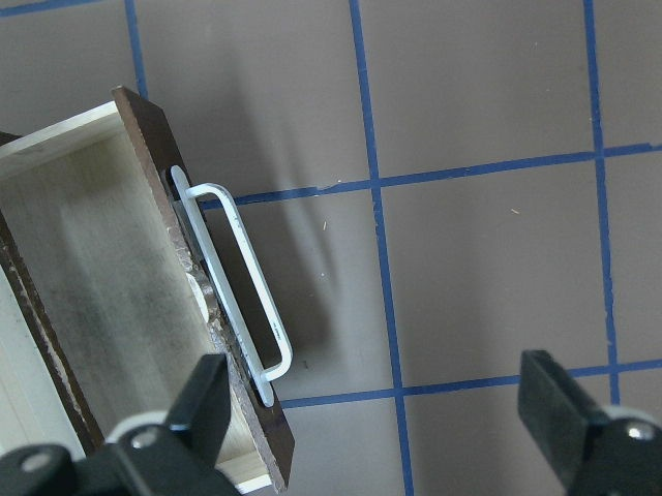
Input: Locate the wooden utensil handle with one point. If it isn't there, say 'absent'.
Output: absent
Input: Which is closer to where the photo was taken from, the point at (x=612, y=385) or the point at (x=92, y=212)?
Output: point at (x=92, y=212)
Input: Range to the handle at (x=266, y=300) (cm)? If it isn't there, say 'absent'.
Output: 38.0
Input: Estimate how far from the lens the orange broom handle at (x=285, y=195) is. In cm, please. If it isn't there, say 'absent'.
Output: absent
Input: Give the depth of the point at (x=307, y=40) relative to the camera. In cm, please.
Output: 51.0
